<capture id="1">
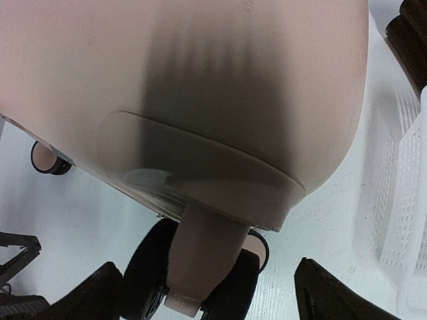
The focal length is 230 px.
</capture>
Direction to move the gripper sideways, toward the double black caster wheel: left.
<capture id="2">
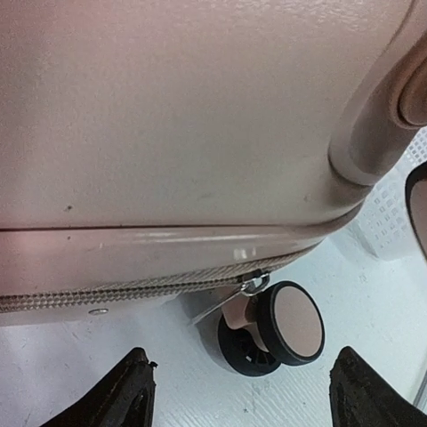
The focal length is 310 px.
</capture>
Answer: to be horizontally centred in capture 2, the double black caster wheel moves left.
